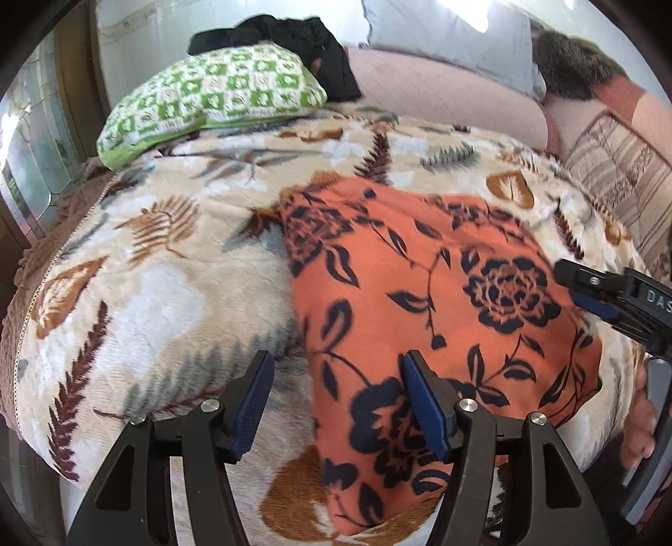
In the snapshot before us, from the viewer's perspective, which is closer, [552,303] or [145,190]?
[552,303]

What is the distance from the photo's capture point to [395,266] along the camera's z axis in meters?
0.161

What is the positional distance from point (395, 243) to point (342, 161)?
25.4 cm

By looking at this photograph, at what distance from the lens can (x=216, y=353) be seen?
169 millimetres

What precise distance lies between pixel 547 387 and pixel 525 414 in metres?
0.027

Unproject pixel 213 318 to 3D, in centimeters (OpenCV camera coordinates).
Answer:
(-9.5, 2.3, 18.5)

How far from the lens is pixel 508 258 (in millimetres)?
174

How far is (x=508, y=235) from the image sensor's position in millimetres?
193

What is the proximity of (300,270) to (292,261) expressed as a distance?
0.61 inches

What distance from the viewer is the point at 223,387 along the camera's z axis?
0.156m

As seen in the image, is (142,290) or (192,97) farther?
(192,97)

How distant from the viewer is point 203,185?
12.27 inches

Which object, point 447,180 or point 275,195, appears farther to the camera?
point 447,180

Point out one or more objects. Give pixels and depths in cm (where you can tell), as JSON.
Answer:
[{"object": "striped cushion", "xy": [622, 177]}, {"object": "leaf-print blanket", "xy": [160, 294], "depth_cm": 19.0}, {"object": "green checked pillow", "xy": [219, 105], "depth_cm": 35.1}, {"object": "black garment", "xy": [303, 46]}]

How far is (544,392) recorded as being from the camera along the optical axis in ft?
0.375

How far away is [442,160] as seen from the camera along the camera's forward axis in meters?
0.401

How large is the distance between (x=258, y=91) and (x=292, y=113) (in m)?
0.085

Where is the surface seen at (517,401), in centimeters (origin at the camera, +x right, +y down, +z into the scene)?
(10.8, 6.7, 11.4)
